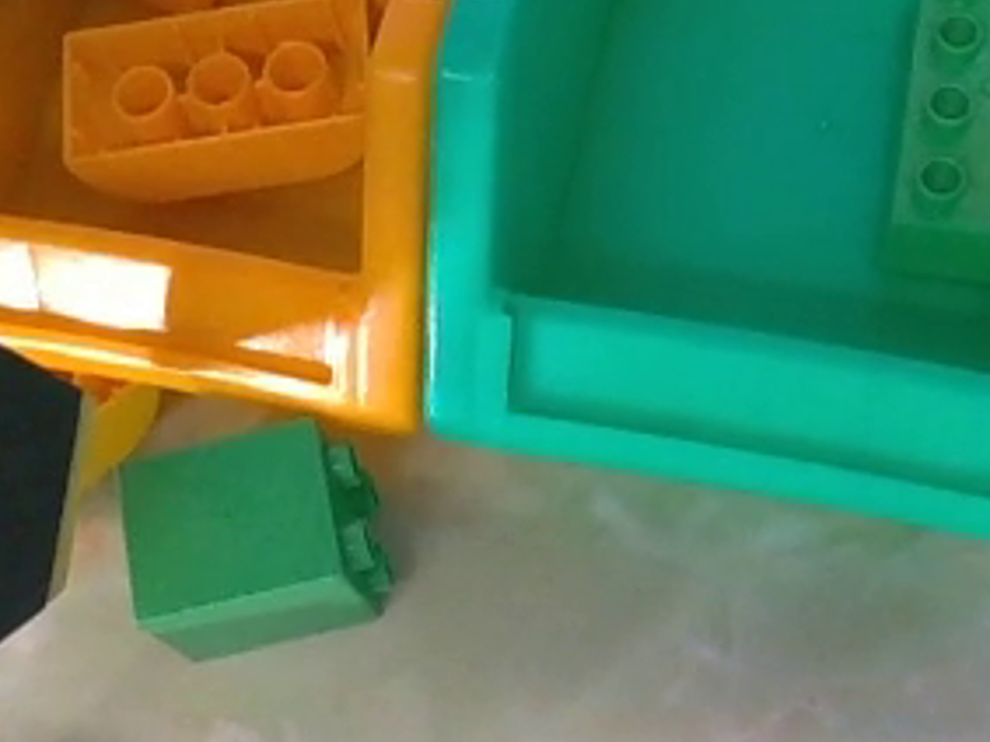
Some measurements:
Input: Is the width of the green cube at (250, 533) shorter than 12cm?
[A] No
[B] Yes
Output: B
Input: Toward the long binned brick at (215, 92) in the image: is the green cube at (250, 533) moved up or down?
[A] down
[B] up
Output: B
